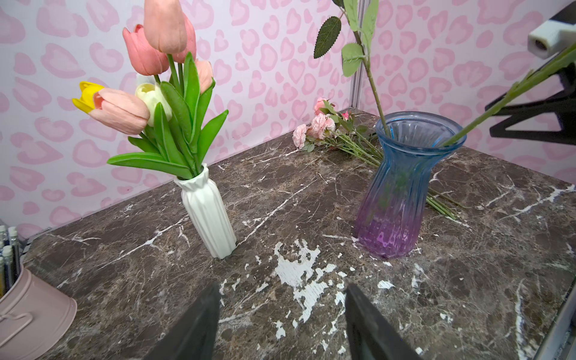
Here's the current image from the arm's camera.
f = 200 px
(1) Operator question: how far should I jog the arm left/right and up/down to center on the salmon-pink tulip at pixel (121,111)? [mm]
Solution: 141 millimetres to the left, then 58 millimetres up.
(2) How far from the tips of my gripper is the white vase? [mm]
Solution: Around 249 millimetres.
(3) Distance from the jaw tips to the salmon-pink tulip at pixel (121,111) along the approach axis? [mm]
Solution: Around 122 millimetres.
